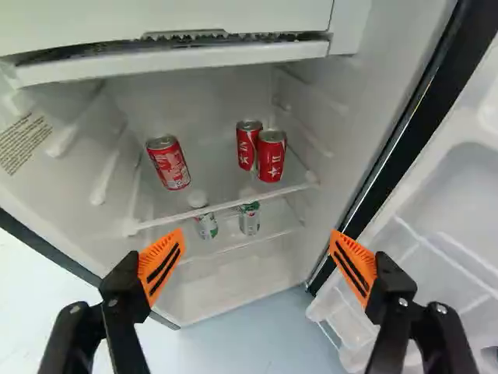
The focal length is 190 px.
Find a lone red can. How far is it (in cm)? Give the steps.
Position in the image: (169, 163)
Endpoints: (158, 138), (182, 188)
Span in pixels = √((182 − 158)² + (188 − 138)²) = 55 px
True span ≈ 10.6 cm
Distance from the camera = focal length × true span ÷ span in pixels = 190 × 10.6 ÷ 55 = 36.6 cm
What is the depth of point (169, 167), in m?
0.356
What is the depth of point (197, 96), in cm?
46.4
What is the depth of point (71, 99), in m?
0.263
